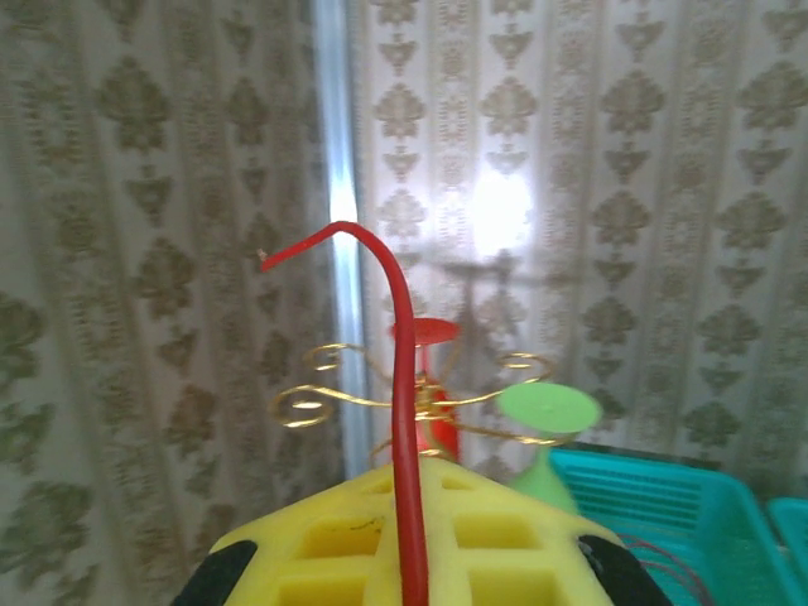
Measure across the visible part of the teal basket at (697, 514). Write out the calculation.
Real span ≈ 12.6 cm
Edges: (664, 548), (716, 472)
Span in pixels = √((716 - 664)² + (548 - 472)²) = 92 px
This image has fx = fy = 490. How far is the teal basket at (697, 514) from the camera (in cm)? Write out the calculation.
Depth = focal length × real span / span in pixels = 490 × 12.6 / 92 = 67.1 cm
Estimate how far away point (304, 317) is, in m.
0.64
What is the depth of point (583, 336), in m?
0.67
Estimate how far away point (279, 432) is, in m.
0.60
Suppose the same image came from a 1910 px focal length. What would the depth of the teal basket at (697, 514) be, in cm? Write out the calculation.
Depth = focal length × real span / span in pixels = 1910 × 12.6 / 92 = 261.6 cm
